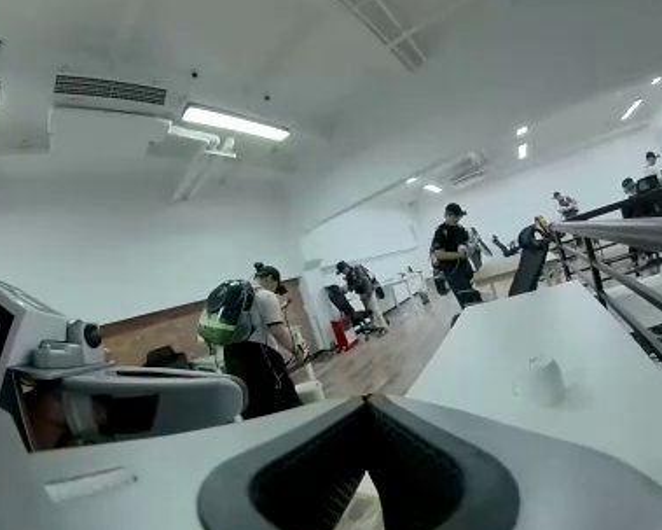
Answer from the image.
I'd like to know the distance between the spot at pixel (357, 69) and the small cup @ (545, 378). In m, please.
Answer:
3.48 m
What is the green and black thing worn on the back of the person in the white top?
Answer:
It is a backpack.
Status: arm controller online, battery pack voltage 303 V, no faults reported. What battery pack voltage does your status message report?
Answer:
The battery pack voltage is reported as 303 V.
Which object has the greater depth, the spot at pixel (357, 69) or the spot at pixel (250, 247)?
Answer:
the spot at pixel (250, 247)
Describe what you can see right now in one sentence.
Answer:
I see a tilted view of a bright room with a wooden floor, where several people in caps are standing or working among tables and equipment, with a white table surface close to my gripper.
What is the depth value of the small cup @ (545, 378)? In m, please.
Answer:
0.36 m
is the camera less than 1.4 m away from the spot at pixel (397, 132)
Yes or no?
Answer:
no
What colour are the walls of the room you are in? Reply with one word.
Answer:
White
